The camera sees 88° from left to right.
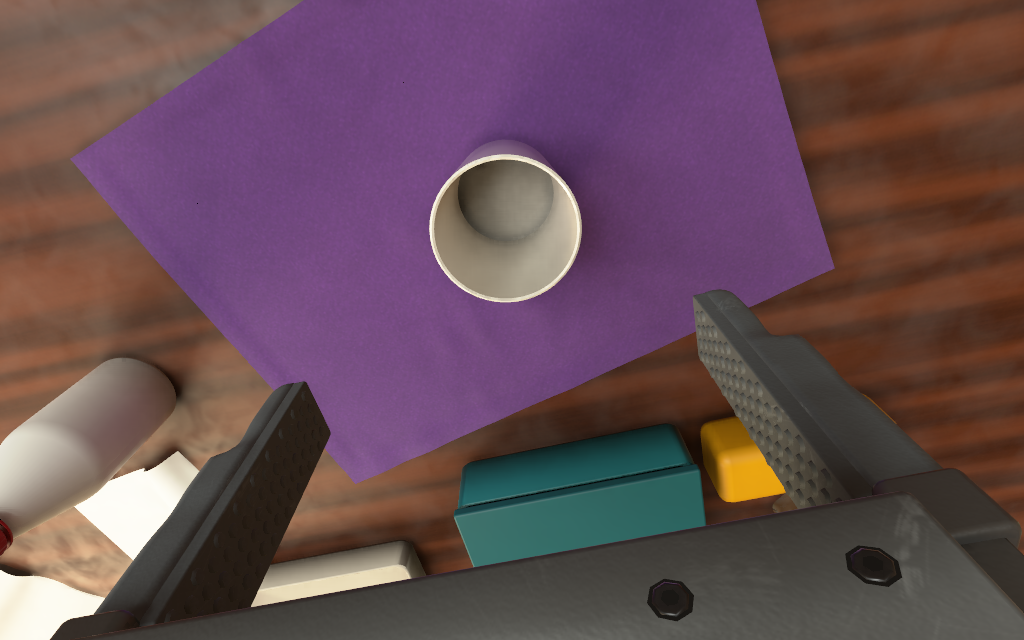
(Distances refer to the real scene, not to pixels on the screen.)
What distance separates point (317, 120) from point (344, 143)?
2.0 centimetres

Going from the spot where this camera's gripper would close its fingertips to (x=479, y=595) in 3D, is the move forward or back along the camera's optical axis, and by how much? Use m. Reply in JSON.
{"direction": "back", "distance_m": 0.091}

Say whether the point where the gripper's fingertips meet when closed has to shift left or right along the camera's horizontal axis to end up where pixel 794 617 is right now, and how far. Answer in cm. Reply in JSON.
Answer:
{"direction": "right", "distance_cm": 3.1}

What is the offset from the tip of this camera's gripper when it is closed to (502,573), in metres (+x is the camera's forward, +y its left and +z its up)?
(-0.089, -0.002, -0.017)

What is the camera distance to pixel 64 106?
1.051 feet

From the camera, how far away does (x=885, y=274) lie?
0.374 m

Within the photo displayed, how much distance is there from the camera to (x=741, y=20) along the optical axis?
300 mm

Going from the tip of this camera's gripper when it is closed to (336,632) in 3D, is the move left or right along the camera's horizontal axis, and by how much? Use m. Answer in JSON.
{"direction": "left", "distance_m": 0.017}

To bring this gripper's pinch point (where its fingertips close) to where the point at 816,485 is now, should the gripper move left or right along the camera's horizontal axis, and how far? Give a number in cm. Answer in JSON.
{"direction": "right", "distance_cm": 5.4}

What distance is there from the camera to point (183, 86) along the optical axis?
312 millimetres

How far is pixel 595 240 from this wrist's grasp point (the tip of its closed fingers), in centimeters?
22.2

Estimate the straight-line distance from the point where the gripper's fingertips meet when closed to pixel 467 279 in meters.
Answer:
0.132

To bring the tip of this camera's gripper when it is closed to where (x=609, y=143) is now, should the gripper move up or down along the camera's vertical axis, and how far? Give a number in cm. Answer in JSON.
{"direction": "up", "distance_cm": 12.3}

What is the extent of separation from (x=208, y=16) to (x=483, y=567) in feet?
1.153

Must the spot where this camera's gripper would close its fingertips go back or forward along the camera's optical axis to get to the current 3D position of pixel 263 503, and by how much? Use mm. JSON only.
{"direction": "back", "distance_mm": 31}

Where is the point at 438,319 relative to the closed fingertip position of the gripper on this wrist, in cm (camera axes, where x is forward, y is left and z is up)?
(22.7, 4.9, 1.4)

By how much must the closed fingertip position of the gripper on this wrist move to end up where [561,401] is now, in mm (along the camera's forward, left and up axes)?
(264, -42, -50)

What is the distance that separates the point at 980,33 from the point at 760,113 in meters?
0.128

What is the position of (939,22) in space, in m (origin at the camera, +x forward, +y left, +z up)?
(0.306, -0.245, 0.170)

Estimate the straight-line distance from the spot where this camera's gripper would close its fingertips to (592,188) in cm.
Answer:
21.9
